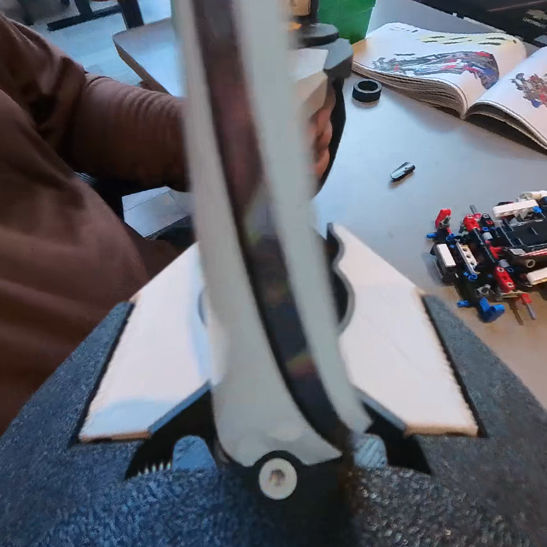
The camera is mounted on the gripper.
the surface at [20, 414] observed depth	0.07 m.
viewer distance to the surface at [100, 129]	0.34 m.
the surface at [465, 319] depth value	0.30 m.
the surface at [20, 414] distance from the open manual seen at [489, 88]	0.60 m.
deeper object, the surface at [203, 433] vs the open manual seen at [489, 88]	The open manual seen at [489, 88].
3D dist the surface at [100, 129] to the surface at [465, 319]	0.40 m.
